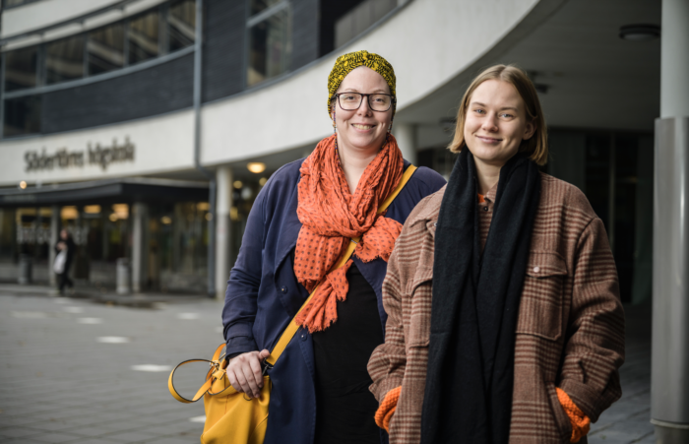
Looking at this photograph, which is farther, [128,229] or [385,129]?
[128,229]

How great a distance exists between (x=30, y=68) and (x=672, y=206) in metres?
26.0

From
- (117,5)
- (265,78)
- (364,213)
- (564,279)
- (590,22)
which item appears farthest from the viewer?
(117,5)

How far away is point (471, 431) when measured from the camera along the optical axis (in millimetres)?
1713

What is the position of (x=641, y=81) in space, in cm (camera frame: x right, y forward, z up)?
(422, 954, 200)

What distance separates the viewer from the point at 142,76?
69.7ft

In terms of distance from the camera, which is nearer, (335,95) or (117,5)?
(335,95)

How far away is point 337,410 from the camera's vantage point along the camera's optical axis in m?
2.30

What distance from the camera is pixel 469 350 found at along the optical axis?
173 cm

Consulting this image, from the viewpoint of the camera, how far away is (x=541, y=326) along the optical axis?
1.69 metres

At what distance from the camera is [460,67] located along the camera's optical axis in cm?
815

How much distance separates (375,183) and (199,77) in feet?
56.9

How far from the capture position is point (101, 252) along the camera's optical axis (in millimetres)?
25062

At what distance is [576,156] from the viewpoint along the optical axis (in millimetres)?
14086

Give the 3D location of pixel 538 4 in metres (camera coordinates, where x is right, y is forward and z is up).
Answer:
(1.78, 6.13, 1.99)

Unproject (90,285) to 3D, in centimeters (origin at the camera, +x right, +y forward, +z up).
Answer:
(-911, 2402, -226)

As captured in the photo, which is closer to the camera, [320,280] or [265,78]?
[320,280]

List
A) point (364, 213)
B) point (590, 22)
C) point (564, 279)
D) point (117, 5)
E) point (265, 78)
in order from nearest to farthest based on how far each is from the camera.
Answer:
point (564, 279) → point (364, 213) → point (590, 22) → point (265, 78) → point (117, 5)

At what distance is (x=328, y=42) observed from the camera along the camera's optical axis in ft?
48.3

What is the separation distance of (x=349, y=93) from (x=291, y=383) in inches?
41.1

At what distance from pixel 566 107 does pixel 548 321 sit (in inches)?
425

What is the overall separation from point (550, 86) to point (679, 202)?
526cm

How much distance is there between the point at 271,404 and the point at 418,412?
2.44 feet
